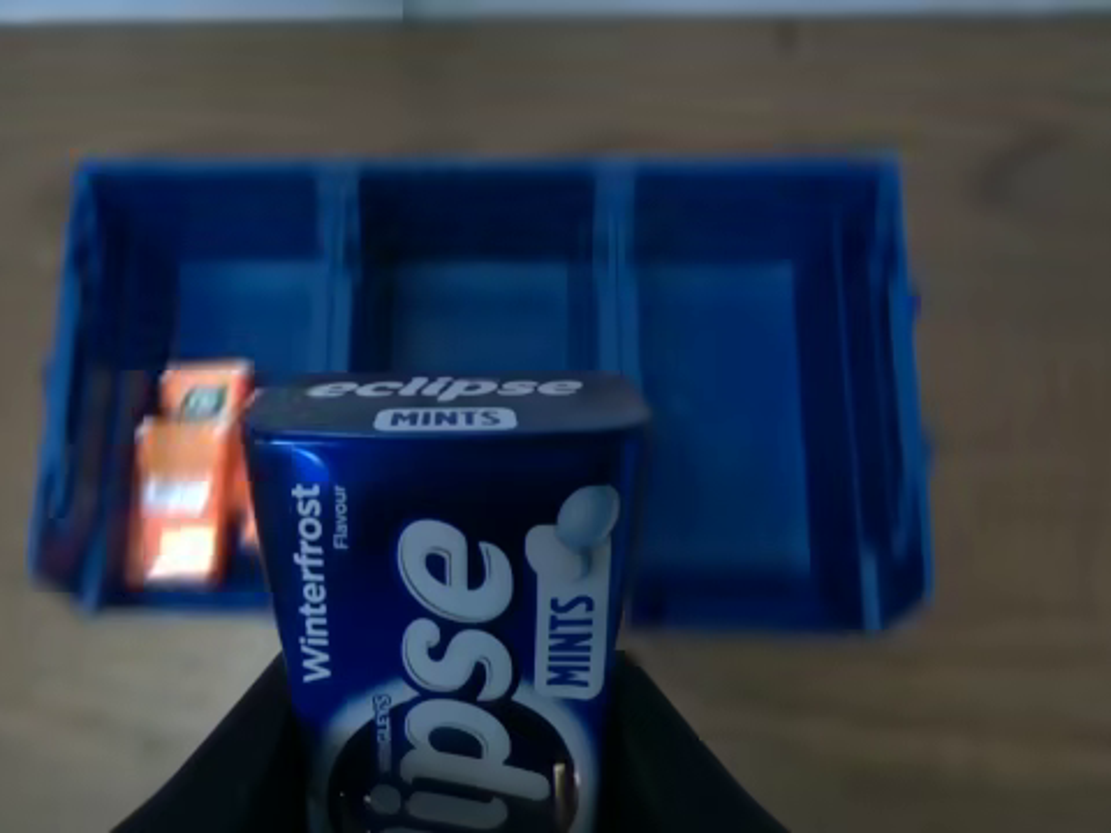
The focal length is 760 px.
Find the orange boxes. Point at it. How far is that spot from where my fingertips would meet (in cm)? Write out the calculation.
Where the fingertips would meet: at (475, 656), depth ≈ 9.9 cm
Orange boxes: at (188, 473), depth ≈ 29.9 cm
Ahead = object depth - fingertip depth = 29.9 - 9.9 = 20.0 cm
Right of the fingertips ≈ -11.3 cm
Down from the fingertips ≈ -1.1 cm
Total distance = √(ahead² + right² + down²) = √(20.0² + (-11.3)² + (-1.1)²) = 23.0 cm
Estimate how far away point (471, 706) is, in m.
0.067
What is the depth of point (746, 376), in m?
0.331
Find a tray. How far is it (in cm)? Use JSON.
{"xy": [894, 373], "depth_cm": 25.3}
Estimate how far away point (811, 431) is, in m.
0.315
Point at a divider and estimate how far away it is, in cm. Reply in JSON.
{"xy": [343, 304], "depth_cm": 26.0}
